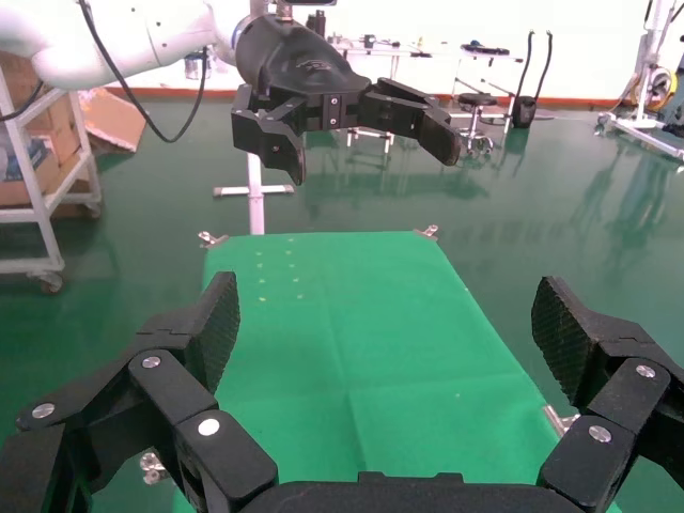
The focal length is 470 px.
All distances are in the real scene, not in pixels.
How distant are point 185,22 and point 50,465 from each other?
503 mm

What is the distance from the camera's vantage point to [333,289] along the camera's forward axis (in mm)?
1177

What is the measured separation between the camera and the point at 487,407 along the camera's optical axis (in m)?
0.845

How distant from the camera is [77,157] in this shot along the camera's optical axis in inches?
84.83

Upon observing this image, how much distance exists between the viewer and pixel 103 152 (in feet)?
10.159

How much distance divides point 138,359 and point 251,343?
932 millimetres

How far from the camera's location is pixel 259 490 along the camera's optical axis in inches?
2.81

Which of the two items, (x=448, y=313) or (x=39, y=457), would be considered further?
(x=448, y=313)

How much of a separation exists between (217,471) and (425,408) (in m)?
0.830

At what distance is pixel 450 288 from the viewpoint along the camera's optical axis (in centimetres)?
118.3

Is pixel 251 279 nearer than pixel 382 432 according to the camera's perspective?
No

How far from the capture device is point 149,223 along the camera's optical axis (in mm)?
2273

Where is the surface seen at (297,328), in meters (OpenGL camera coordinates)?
(-0.098, -0.162, -1.047)

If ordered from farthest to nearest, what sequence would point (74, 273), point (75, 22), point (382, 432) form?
point (74, 273) → point (382, 432) → point (75, 22)

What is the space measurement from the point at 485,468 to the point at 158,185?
2.392 metres

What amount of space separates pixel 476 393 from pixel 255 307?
538 mm

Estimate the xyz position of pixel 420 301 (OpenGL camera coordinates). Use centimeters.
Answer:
(19.2, -11.1, -112.9)

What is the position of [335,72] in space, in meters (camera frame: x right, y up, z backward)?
(-0.005, 0.136, -0.346)

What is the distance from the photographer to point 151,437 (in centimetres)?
10.1

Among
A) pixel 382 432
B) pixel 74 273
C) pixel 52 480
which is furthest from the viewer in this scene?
pixel 74 273

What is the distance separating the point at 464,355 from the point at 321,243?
57.8cm

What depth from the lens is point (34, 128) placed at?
188.3cm

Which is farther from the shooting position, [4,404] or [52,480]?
[4,404]
